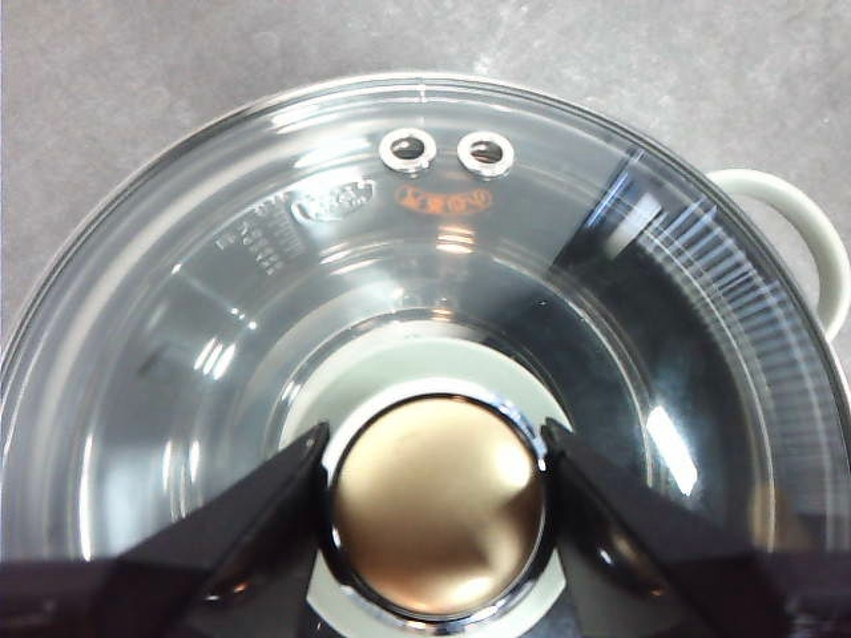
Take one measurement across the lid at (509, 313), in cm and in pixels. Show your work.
Physical span ~ 19.6 cm
Opposite edges: (22, 319), (807, 310)
Span in pixels = sqrt((807 - 22)**2 + (319 - 310)**2) = 785 px
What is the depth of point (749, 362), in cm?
16.2
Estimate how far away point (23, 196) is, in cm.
32.8
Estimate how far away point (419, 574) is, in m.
0.102
